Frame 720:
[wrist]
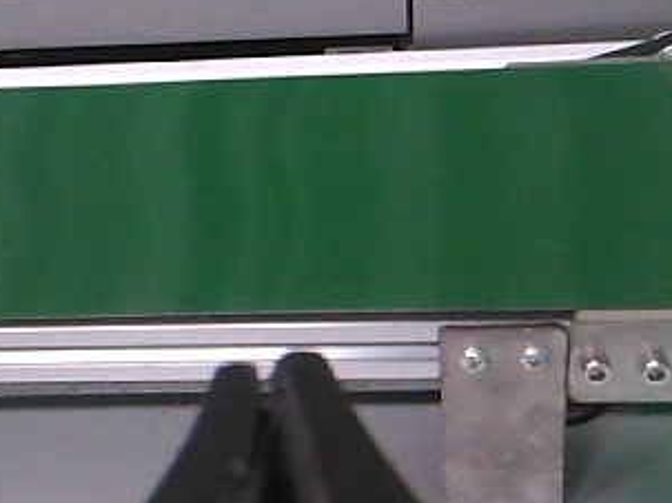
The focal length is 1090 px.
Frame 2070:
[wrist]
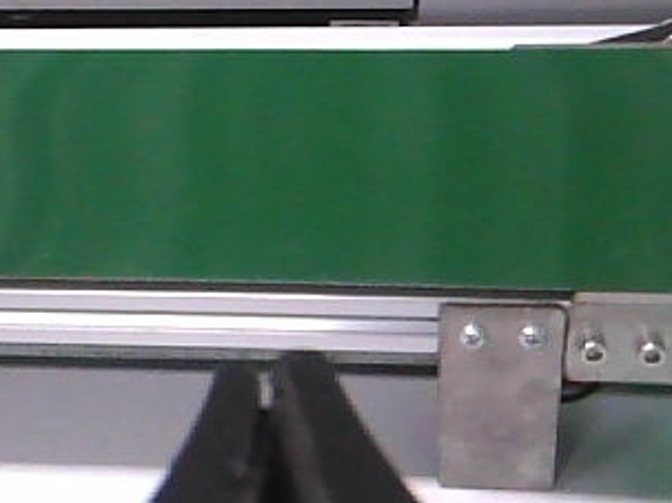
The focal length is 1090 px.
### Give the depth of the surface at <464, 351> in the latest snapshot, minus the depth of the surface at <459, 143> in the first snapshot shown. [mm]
-67mm

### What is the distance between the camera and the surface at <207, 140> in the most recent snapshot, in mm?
374mm

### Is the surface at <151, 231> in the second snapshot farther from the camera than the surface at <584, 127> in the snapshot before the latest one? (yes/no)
no

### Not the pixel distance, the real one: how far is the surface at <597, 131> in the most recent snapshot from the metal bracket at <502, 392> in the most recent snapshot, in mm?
107mm

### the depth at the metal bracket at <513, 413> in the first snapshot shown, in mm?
316mm

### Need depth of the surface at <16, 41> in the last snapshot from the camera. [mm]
607mm

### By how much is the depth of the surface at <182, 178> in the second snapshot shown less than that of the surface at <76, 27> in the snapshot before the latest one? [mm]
257mm

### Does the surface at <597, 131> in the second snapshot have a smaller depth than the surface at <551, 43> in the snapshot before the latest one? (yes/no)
yes

